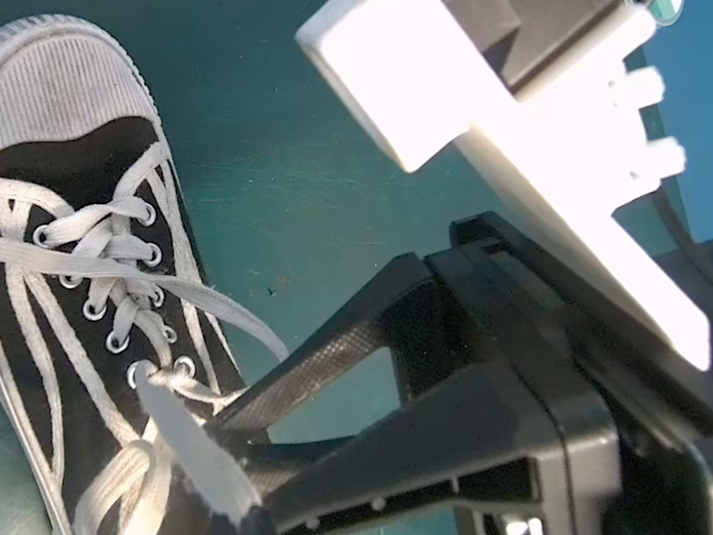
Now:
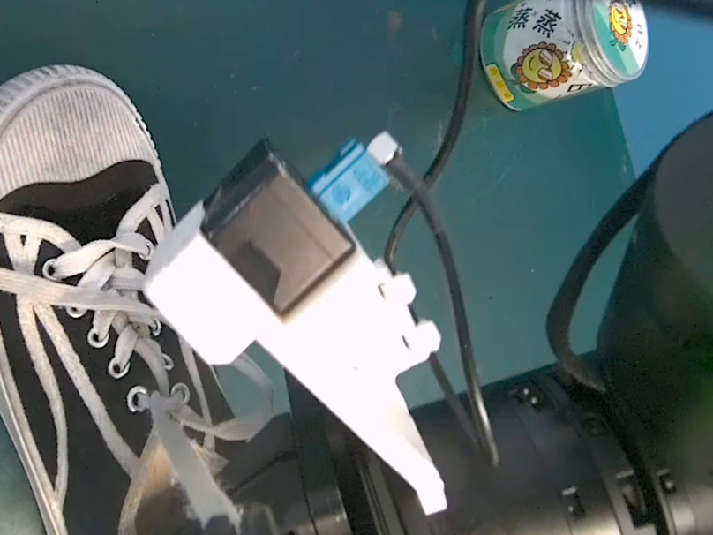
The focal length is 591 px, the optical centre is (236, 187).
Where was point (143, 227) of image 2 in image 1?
[141, 189]
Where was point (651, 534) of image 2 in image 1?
moved
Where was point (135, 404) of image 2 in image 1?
[135, 380]
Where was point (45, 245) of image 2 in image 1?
[35, 211]
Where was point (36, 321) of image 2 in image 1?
[27, 292]
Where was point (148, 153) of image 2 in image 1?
[147, 109]
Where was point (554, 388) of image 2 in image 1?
moved
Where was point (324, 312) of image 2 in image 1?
moved
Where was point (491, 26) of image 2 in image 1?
out of view
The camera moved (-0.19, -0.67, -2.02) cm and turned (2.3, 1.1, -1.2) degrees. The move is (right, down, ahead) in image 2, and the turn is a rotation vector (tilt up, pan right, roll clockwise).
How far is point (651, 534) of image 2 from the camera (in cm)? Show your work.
Match in image 1: it moved, so can't triangulate
Depth by eye ≈ 14.3 cm
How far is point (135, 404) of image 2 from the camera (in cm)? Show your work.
Match in image 1: (135, 380)
Lens distortion: small, but non-square pixels can throw off triangulation
Depth by eye ≈ 21.9 cm
